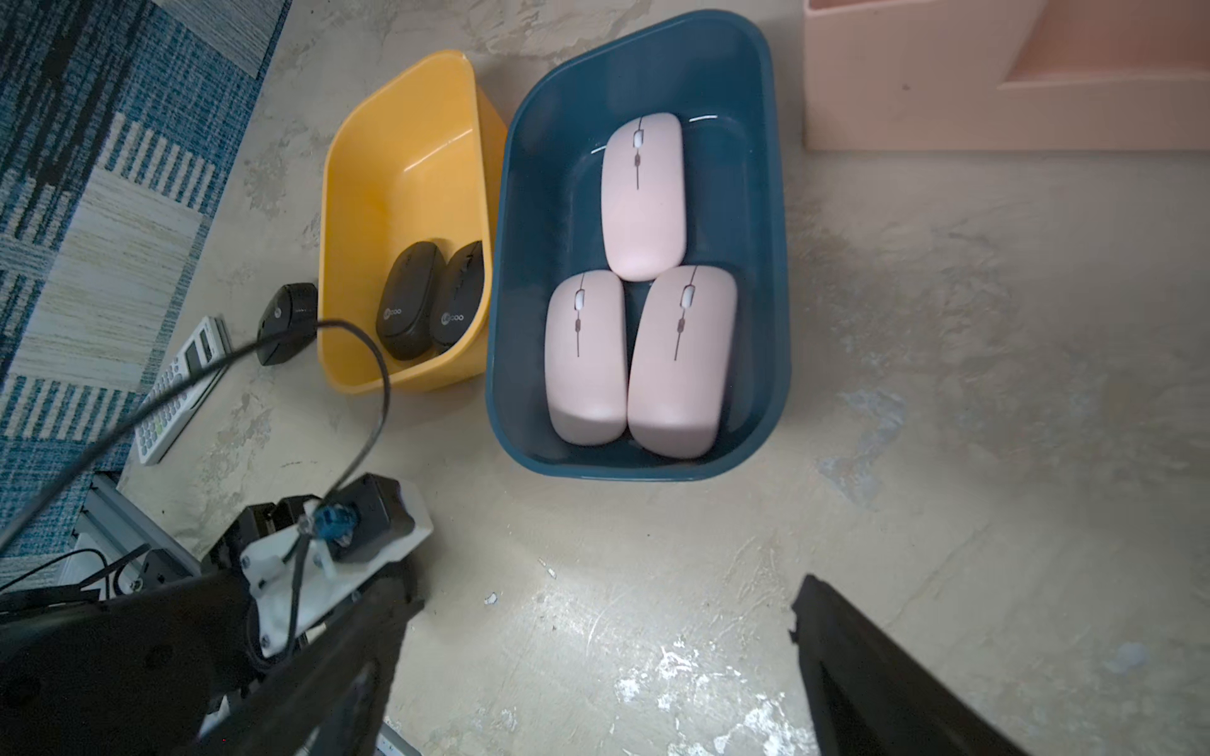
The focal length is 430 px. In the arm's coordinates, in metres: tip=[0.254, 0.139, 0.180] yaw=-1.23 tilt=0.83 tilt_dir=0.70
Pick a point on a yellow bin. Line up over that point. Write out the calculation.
Yellow bin: pixel (413, 166)
Spot straight below the gripper: (705, 556)
Error right in the image: about -0.255 m
Error up in the image: about 0.324 m
Image right, in the arm's axes = (cos(yaw), sin(yaw)) = (cos(-1.23), sin(-1.23)) = (0.334, -0.942)
Image up, in the arm's axes = (-sin(yaw), cos(yaw)) = (0.942, 0.334)
Move = error right * image right + error up * image up = -0.255 * (0.334, -0.942) + 0.324 * (0.942, 0.334) = (0.220, 0.348) m
Target = tip + move = (0.254, 0.139) + (0.220, 0.348) = (0.474, 0.487) m
Length of the move = sqrt(0.220^2 + 0.348^2) = 0.412 m
Lined up already (within 0.02 m)? 0.412 >= 0.02, so no
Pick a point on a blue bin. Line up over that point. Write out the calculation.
Blue bin: pixel (691, 67)
Spot straight below the gripper: (705, 556)
Error right in the image: about 0.018 m (as if seen from straight overhead; perspective puts the point's pixel left of the landing spot)
Error up in the image: about 0.269 m
Image right, in the arm's axes = (cos(yaw), sin(yaw)) = (cos(-1.23), sin(-1.23)) = (0.334, -0.942)
Image up, in the arm's axes = (-sin(yaw), cos(yaw)) = (0.942, 0.334)
Move = error right * image right + error up * image up = 0.018 * (0.334, -0.942) + 0.269 * (0.942, 0.334) = (0.259, 0.073) m
Target = tip + move = (0.254, 0.139) + (0.259, 0.073) = (0.513, 0.212) m
Length of the move = sqrt(0.259^2 + 0.073^2) = 0.269 m
Lined up already (within 0.02 m)? 0.269 >= 0.02, so no
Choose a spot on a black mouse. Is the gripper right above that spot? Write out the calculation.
Black mouse: pixel (409, 290)
Spot straight below the gripper: (705, 556)
Error right in the image: about -0.225 m
Error up in the image: about 0.188 m
Image right, in the arm's axes = (cos(yaw), sin(yaw)) = (cos(-1.23), sin(-1.23)) = (0.334, -0.942)
Image up, in the arm's axes = (-sin(yaw), cos(yaw)) = (0.942, 0.334)
Move = error right * image right + error up * image up = -0.225 * (0.334, -0.942) + 0.188 * (0.942, 0.334) = (0.102, 0.275) m
Target = tip + move = (0.254, 0.139) + (0.102, 0.275) = (0.356, 0.414) m
Length of the move = sqrt(0.102^2 + 0.275^2) = 0.293 m
Lined up (within 0.02 m)? 0.293 >= 0.02, so no
